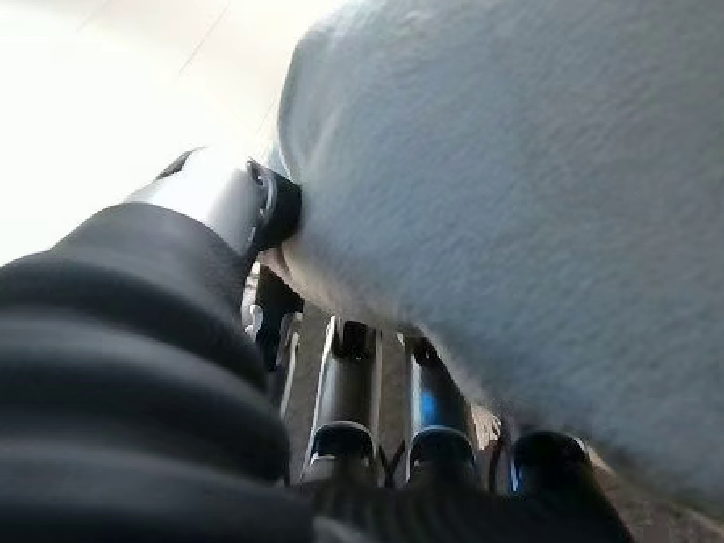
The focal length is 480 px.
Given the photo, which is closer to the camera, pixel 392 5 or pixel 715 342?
pixel 715 342

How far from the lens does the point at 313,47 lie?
90 mm

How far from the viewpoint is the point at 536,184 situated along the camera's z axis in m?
0.07

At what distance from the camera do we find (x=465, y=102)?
0.240 feet

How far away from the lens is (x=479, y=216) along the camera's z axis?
7.0cm

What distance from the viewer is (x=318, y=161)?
0.288 feet

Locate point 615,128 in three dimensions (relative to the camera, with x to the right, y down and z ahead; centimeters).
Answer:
(3.4, -1.9, 6.3)

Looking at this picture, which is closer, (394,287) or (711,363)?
(711,363)

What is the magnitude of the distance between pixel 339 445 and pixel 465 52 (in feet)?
0.24

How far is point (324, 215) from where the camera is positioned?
8.6 centimetres

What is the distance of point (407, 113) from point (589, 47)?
0.090ft

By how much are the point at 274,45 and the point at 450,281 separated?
2601 millimetres

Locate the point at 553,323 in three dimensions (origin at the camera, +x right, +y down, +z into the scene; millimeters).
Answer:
(26, 7, 65)

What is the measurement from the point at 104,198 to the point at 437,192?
1.89m

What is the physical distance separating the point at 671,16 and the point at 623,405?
51 millimetres

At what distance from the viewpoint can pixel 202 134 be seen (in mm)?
2008

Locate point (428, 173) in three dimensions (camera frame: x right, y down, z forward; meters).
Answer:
(0.010, -0.015, 0.075)

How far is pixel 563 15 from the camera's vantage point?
0.07 m

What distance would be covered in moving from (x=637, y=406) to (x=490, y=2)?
6.1 centimetres

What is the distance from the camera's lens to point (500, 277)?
0.07 metres

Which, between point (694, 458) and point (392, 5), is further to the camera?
point (392, 5)
